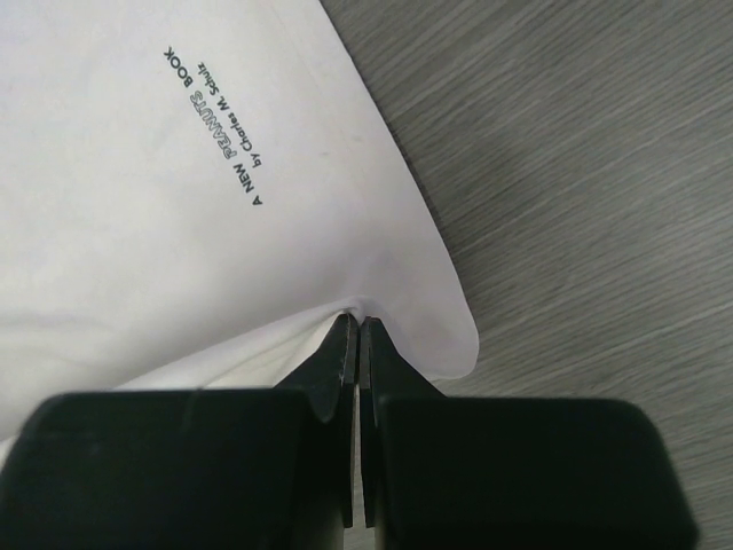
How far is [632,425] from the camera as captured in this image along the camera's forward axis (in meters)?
0.034

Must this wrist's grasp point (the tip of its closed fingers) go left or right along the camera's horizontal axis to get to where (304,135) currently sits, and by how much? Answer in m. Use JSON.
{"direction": "left", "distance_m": 0.027}

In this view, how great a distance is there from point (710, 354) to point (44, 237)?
1.188 feet

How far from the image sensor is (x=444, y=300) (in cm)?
20.5

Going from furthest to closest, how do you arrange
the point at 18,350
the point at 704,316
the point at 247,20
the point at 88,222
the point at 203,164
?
the point at 18,350 > the point at 88,222 > the point at 203,164 > the point at 247,20 > the point at 704,316

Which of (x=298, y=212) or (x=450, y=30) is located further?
(x=298, y=212)

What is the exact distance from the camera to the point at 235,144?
22.3 cm

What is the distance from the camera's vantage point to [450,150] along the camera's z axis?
190 millimetres

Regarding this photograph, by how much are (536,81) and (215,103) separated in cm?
14.9

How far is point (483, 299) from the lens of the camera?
0.657ft

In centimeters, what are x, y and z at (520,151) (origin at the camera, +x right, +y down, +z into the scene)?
(6.2, -5.0, 18.2)

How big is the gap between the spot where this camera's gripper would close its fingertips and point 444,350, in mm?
74

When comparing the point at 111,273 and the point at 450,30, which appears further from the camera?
the point at 111,273

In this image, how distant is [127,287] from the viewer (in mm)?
268

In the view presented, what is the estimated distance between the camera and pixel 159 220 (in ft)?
0.817

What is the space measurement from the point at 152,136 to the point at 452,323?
0.604 feet

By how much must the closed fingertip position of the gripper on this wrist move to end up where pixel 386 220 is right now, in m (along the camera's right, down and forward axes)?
(0.011, -0.043, 0.057)

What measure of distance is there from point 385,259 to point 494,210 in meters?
0.054

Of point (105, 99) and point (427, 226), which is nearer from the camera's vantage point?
point (427, 226)

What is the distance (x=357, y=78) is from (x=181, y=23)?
0.318 ft

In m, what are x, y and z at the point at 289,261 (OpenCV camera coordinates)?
(-0.040, -0.006, 0.228)

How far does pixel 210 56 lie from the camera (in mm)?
216

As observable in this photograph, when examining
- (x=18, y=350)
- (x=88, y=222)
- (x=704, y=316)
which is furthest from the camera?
(x=18, y=350)

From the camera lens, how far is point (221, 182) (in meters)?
0.231

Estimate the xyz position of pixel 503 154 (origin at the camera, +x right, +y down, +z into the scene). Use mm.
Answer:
(56, -49, 184)

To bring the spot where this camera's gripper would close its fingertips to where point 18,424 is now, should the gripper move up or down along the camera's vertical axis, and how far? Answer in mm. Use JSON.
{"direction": "down", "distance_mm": 96}

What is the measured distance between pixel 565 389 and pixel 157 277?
22.4 centimetres
